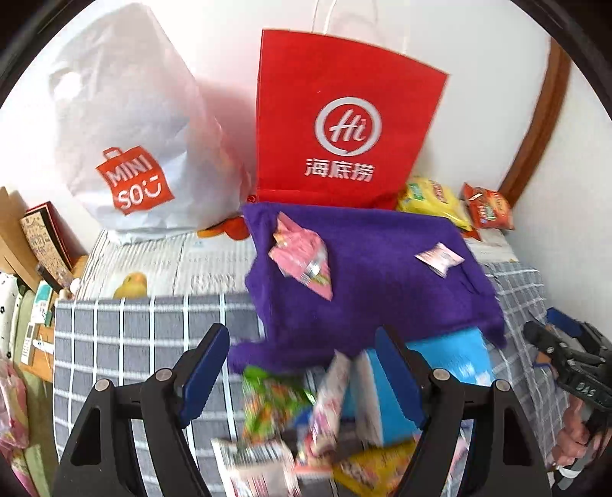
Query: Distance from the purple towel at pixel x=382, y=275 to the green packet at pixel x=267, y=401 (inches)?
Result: 8.6 in
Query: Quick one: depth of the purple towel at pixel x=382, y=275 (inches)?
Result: 12.1 in
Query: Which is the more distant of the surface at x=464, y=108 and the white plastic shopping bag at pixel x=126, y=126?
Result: the surface at x=464, y=108
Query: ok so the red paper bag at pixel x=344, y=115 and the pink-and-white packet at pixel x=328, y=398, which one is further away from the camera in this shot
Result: the red paper bag
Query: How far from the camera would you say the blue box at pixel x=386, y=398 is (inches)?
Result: 6.4 in
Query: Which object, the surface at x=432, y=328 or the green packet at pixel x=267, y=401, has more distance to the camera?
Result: the surface at x=432, y=328
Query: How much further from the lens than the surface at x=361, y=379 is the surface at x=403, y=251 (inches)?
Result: 5.7 in
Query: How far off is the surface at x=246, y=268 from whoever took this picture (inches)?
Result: 11.5 in
